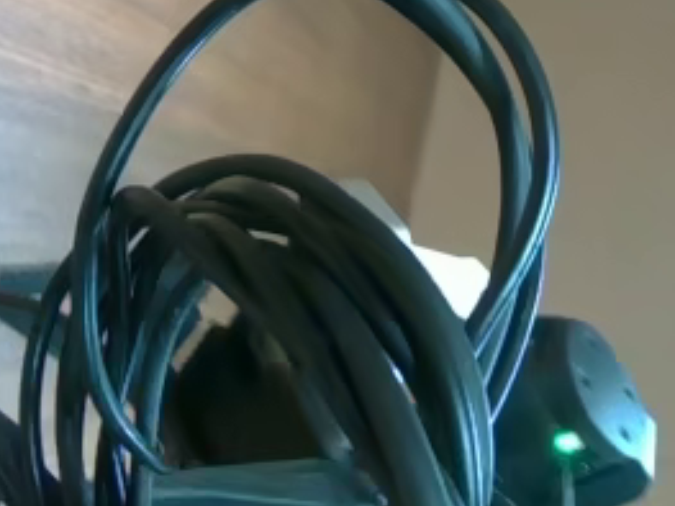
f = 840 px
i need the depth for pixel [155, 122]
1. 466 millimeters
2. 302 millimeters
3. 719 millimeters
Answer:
1
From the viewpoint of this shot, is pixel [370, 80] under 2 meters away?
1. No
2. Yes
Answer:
2
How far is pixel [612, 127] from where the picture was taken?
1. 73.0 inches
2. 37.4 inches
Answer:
2
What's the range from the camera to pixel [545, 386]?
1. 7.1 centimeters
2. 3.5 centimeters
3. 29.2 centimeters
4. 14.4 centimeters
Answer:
3
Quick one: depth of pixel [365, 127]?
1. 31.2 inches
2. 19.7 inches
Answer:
1
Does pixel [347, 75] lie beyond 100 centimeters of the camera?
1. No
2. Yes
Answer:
1
